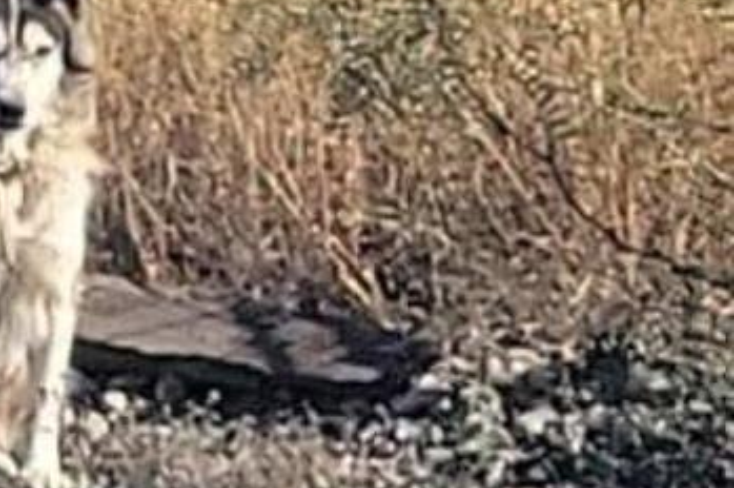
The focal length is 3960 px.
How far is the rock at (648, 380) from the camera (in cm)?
659.0
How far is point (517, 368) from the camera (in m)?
8.617
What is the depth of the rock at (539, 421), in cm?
714.1
